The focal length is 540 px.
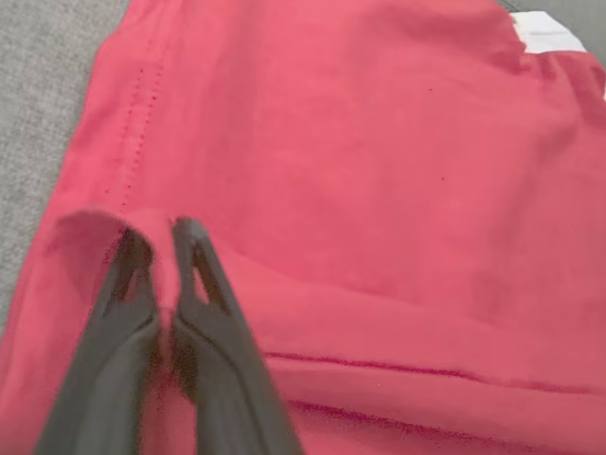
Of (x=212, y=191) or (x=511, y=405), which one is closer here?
(x=212, y=191)

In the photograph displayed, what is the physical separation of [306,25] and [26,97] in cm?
10.9

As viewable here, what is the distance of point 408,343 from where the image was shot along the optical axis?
14.0 cm

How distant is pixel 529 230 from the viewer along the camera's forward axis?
0.717 ft

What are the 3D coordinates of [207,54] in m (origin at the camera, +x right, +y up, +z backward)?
(-0.025, 0.048, -0.144)

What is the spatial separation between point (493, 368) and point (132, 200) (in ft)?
0.34

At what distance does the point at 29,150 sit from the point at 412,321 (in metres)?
0.10

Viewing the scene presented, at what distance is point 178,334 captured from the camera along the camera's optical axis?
79 millimetres

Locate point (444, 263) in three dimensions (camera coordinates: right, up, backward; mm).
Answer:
(41, -11, -178)

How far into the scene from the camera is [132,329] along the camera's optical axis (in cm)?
7.4

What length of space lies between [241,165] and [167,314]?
0.07 metres

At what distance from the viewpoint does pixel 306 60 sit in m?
0.18

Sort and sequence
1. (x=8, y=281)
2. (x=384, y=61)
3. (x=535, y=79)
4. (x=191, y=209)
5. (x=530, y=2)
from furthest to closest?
(x=530, y=2) → (x=535, y=79) → (x=384, y=61) → (x=191, y=209) → (x=8, y=281)

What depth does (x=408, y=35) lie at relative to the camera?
23.3cm

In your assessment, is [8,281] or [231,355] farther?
[8,281]

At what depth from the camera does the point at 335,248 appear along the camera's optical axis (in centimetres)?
15.4

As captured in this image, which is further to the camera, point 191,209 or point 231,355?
point 191,209

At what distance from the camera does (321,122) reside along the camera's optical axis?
0.17 meters

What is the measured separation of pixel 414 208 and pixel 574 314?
7.3 cm

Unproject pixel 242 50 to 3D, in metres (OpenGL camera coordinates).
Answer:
(-0.018, 0.054, -0.162)

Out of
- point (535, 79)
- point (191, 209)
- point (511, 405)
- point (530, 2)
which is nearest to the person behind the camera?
point (191, 209)

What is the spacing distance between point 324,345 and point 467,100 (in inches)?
5.81

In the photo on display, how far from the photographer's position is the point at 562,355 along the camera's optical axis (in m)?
0.18
